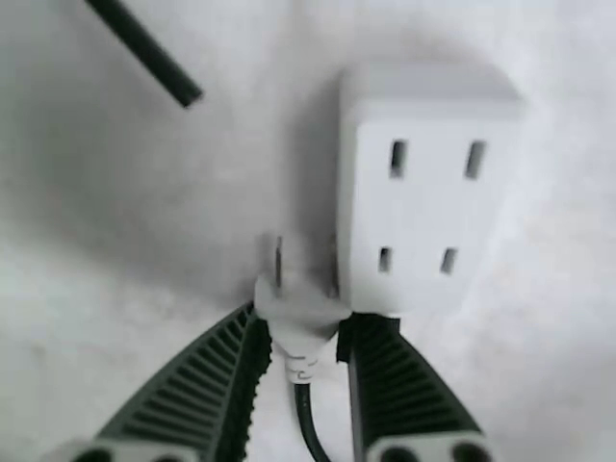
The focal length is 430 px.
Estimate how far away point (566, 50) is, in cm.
8.7
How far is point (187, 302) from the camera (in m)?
0.140
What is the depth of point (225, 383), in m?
0.095
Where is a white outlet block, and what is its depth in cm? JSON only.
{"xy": [428, 130], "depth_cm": 7.9}
